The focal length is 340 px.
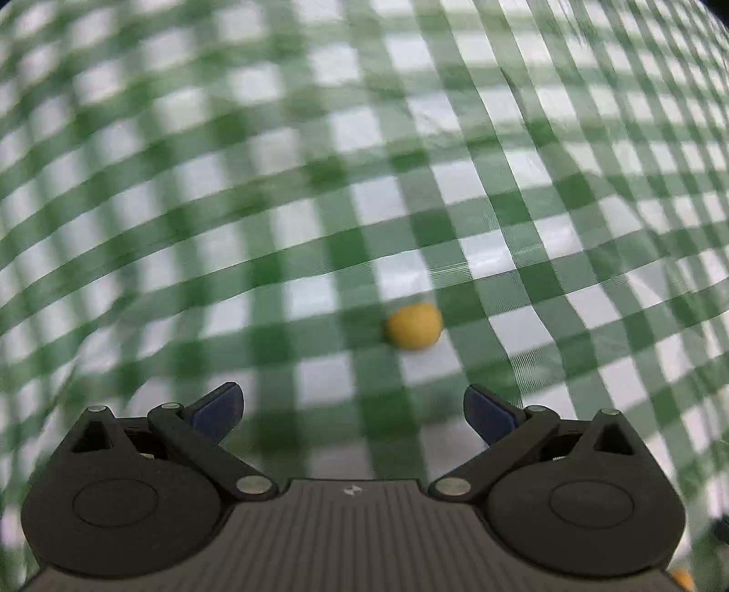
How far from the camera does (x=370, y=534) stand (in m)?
0.047

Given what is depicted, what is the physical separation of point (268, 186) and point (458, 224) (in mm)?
136

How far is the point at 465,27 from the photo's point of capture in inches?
7.78

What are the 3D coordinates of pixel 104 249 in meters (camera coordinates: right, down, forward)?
(-0.208, -0.045, 0.222)

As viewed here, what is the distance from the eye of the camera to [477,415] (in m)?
0.125

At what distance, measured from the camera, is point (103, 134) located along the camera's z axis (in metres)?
0.185

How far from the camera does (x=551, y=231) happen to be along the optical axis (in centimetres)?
20.9

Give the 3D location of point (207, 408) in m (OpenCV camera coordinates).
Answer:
(-0.051, 0.036, 0.105)

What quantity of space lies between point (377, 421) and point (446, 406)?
3.8 centimetres

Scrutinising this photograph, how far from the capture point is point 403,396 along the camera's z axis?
0.177 m

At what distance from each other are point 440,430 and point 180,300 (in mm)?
202

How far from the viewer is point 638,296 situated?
0.177m

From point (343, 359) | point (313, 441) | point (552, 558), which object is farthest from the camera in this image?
point (343, 359)

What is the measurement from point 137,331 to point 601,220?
0.359 meters

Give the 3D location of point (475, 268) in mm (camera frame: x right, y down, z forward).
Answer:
(78, -23, 209)

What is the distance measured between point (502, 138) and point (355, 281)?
159mm

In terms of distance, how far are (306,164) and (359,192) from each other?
4.3 centimetres

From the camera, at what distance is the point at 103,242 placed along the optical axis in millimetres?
219

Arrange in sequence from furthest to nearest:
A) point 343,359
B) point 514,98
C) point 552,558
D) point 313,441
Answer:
1. point 514,98
2. point 343,359
3. point 313,441
4. point 552,558

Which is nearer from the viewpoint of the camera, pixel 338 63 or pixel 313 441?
pixel 313 441

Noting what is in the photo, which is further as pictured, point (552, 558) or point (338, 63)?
point (338, 63)

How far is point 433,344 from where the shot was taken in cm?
19.0

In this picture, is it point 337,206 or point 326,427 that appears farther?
point 337,206
